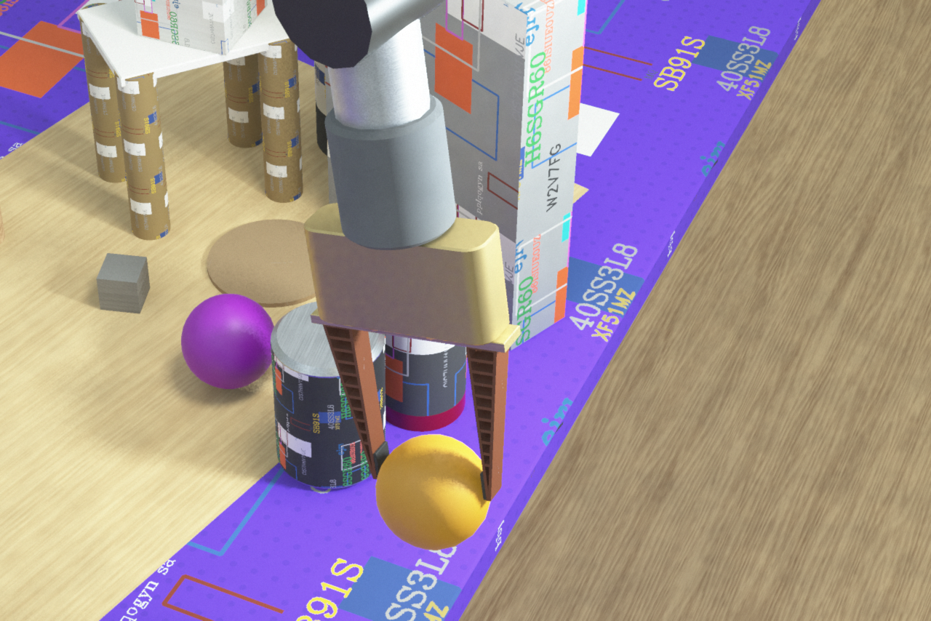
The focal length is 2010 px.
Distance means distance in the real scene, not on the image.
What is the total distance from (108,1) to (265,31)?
35.5 centimetres

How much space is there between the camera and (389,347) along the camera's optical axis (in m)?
1.349

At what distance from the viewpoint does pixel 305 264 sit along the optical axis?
151.7 cm

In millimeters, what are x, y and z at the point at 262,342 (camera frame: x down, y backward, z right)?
(22, -1384, -140)

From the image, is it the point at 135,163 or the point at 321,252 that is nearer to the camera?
the point at 321,252

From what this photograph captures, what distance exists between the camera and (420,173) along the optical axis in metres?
1.013

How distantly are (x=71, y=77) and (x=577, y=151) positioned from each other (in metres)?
0.437

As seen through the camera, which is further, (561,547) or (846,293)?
(846,293)

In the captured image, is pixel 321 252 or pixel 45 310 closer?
pixel 321 252

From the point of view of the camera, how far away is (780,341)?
2.890 m

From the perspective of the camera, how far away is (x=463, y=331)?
1.052 m

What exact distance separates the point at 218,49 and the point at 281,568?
402 mm

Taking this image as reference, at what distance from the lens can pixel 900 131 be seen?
3.289 metres

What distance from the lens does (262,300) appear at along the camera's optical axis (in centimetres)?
148.4

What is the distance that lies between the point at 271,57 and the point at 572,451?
1310mm

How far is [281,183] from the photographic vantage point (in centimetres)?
156.7

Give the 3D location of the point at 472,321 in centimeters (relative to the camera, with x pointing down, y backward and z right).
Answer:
(0.5, -104.6, 0.4)
